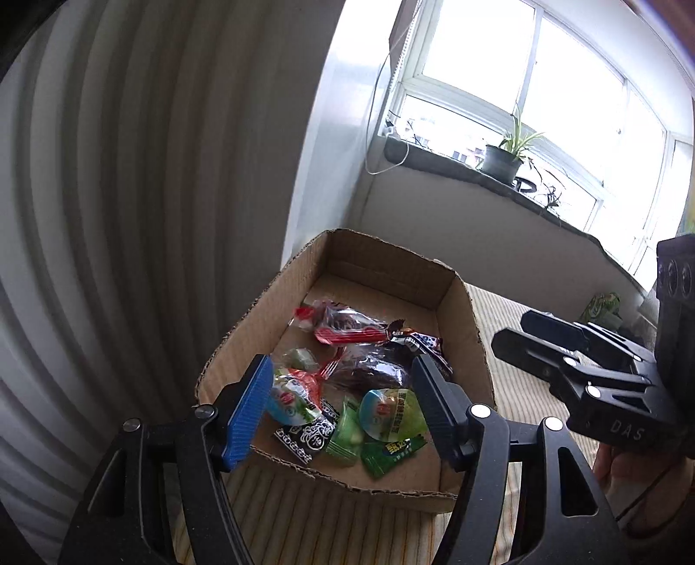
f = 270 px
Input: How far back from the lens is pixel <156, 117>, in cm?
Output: It's about 14.2cm away.
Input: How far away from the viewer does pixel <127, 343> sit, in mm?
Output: Close to 203mm.
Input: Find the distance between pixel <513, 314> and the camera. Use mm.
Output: That's 389mm.
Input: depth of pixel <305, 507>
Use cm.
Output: Close to 11.7cm.
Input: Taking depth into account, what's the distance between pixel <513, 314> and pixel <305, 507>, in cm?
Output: Straight line: 42.4cm.
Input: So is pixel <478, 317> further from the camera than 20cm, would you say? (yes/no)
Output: yes
